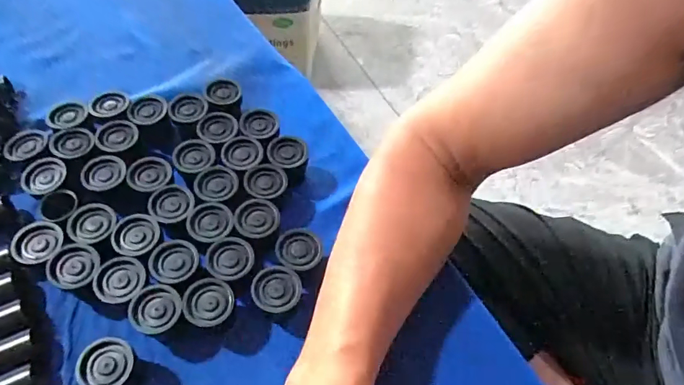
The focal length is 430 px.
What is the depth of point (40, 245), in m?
0.315
